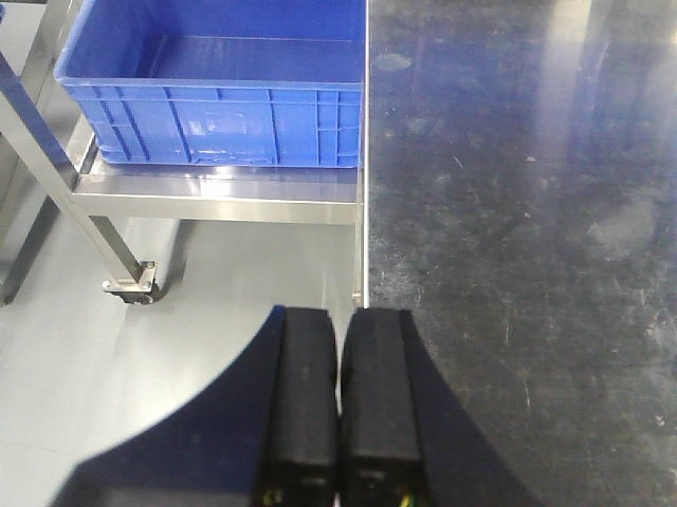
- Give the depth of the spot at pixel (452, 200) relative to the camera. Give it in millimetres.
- Looks like 289 millimetres.
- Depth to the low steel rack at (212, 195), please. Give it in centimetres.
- Close to 79 centimetres.
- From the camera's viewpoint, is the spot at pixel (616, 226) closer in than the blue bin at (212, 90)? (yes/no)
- Yes
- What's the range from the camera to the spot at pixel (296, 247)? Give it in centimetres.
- About 123 centimetres from the camera.
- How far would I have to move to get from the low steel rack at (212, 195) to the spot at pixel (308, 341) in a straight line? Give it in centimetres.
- Around 71 centimetres.
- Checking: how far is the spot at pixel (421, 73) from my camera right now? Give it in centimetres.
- That's 35 centimetres.
